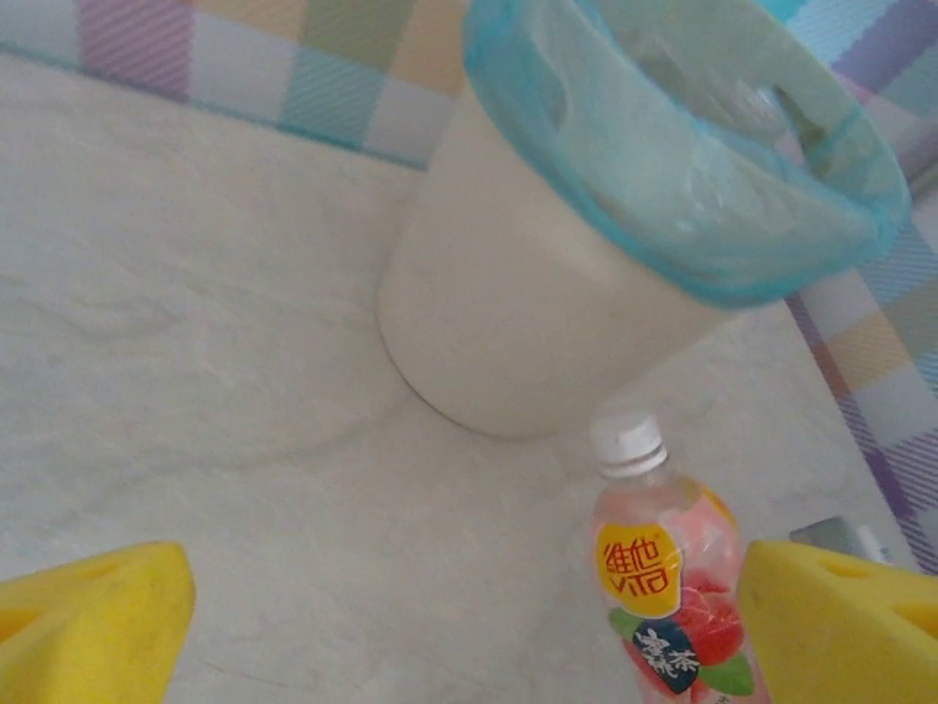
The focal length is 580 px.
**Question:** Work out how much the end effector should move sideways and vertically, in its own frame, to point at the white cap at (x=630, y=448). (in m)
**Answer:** Right 0.073m; down 0.073m.

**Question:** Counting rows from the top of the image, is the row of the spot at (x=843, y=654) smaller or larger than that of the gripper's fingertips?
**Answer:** Larger.

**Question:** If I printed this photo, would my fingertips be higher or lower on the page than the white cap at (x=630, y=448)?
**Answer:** Lower.

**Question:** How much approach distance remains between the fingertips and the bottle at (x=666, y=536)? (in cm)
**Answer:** 11.6cm.

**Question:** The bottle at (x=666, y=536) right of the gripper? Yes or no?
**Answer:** Yes.

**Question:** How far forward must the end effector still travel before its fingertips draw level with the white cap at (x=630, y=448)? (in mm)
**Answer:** 137mm.

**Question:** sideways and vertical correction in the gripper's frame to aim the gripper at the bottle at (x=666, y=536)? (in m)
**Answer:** Right 0.086m; down 0.103m.

